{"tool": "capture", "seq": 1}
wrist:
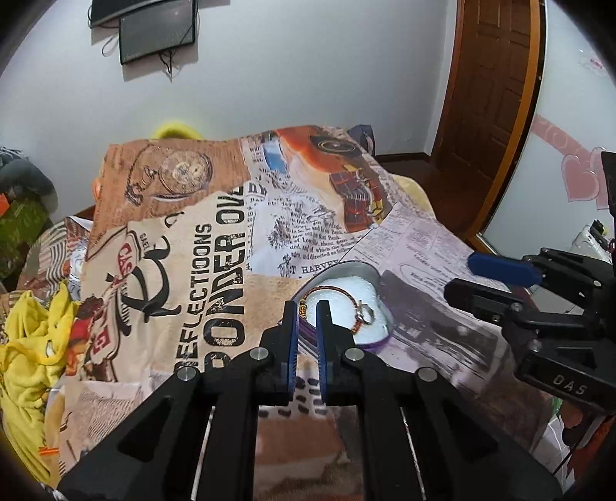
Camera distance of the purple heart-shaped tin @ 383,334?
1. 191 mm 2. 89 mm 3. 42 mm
1
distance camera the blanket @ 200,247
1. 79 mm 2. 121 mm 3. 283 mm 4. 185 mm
3
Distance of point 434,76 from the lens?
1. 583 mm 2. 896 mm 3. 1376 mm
3
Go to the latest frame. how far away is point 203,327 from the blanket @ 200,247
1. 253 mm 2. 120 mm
2
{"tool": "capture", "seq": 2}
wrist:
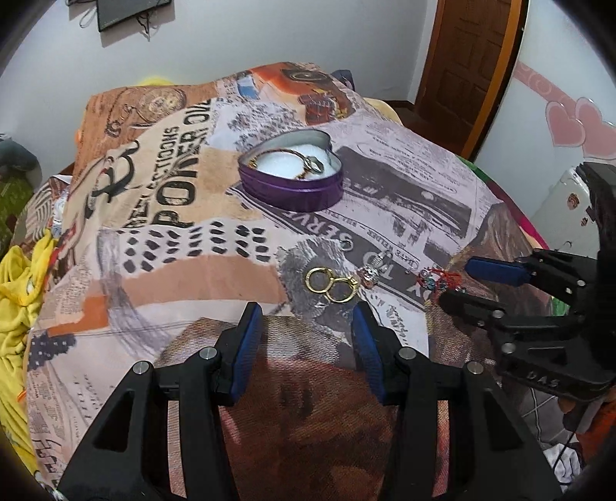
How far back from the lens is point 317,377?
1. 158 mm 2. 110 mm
2
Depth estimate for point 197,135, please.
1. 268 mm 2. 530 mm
1
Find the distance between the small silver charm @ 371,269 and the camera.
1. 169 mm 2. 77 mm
1
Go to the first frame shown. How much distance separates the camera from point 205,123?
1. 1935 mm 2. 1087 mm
2
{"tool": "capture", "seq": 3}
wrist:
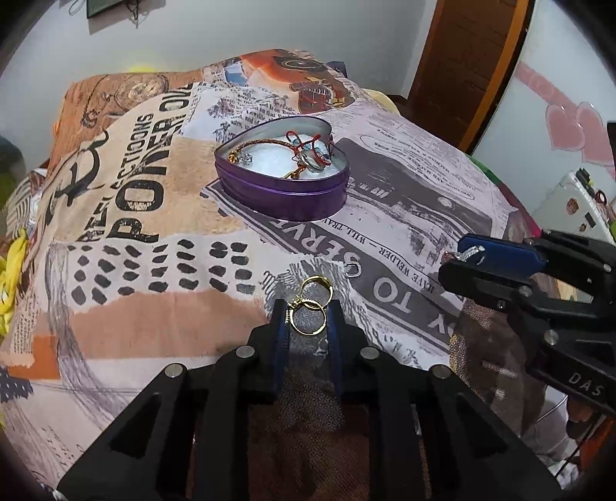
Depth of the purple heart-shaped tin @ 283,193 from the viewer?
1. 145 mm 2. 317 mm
1
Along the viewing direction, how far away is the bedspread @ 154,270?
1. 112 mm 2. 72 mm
1
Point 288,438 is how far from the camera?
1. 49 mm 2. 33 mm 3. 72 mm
3
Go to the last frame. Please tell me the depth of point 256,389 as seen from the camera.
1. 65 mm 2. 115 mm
1
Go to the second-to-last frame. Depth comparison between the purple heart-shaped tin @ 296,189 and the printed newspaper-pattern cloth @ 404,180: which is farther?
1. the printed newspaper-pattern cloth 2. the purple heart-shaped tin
1
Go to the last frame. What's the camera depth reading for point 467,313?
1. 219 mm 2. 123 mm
2
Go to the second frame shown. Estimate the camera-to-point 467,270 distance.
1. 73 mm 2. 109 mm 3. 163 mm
3
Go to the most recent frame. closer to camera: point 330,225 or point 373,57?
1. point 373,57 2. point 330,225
2
